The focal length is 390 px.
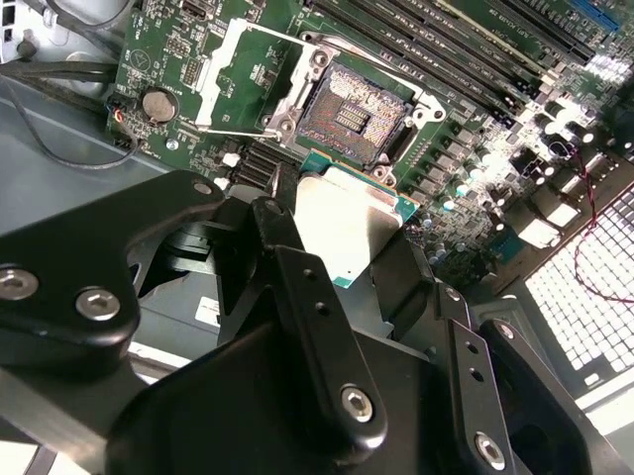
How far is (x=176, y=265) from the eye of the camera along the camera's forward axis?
0.346 feet

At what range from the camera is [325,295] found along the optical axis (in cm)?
8.4

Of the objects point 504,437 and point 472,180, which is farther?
point 472,180

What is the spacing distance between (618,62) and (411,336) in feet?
0.755

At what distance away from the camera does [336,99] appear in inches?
9.58

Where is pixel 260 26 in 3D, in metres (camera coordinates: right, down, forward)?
(-0.032, -0.120, 0.224)

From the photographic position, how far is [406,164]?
27.2 cm

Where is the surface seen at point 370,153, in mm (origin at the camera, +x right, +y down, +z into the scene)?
(37, -55, 266)

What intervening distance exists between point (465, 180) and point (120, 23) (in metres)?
0.246

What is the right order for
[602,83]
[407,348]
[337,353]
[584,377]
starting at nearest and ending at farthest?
1. [337,353]
2. [407,348]
3. [584,377]
4. [602,83]

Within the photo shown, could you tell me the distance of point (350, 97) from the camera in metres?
0.243

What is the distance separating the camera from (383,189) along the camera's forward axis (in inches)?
5.90

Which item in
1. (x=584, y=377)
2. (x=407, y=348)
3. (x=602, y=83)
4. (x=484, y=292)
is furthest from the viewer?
(x=484, y=292)

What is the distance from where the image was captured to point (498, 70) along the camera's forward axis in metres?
0.230

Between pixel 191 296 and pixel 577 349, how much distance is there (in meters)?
0.221

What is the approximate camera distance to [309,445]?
0.062m

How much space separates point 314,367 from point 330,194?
8.5 cm

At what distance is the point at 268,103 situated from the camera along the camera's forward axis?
0.250m

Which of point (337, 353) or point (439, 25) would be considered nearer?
point (337, 353)

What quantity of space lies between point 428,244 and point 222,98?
0.188 m

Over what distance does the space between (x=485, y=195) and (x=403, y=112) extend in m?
0.091

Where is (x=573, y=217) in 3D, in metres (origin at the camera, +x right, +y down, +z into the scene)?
(0.172, -0.012, 0.259)

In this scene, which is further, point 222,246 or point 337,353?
point 222,246
